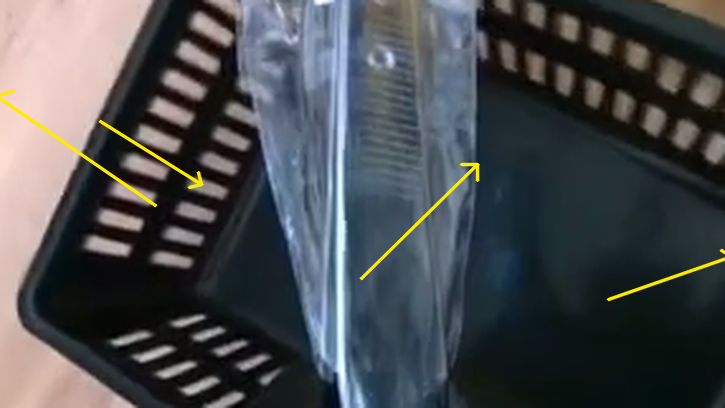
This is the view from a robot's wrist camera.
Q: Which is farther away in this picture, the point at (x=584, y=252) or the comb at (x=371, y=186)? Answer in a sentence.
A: The point at (x=584, y=252) is deeper.
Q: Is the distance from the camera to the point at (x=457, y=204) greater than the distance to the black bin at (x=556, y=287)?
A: No
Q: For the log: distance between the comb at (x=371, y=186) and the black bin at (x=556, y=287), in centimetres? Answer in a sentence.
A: My estimate is 10.5 cm.
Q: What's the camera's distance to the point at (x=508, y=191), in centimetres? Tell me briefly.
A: Looks like 19.8 cm.
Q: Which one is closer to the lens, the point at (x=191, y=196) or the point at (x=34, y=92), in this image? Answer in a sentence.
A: The point at (x=191, y=196) is nearer the lens.
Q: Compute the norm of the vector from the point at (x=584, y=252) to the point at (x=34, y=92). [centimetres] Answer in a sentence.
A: I get 16.5 cm.
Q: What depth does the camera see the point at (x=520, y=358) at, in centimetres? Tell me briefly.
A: Maybe 19.3 cm.
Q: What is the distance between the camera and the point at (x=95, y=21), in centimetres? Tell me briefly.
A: About 24.0 cm from the camera.
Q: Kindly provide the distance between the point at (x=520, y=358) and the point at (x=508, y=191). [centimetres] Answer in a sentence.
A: I'd say 3.9 cm.
